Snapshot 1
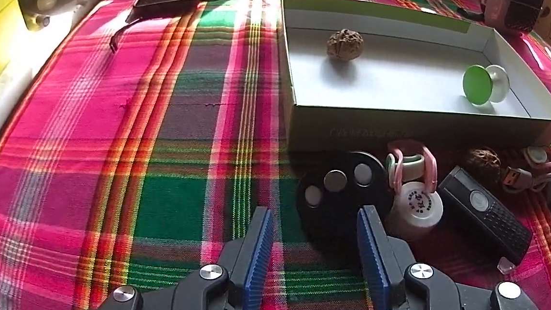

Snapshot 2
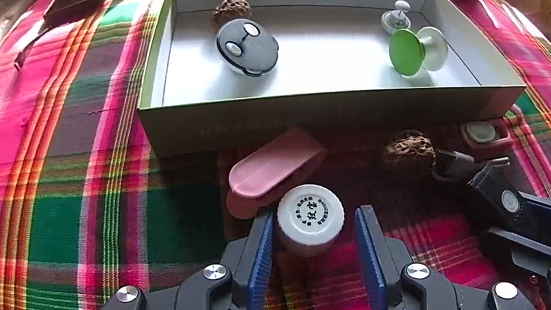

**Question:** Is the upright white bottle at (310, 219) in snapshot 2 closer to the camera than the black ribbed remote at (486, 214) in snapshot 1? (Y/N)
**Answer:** Y

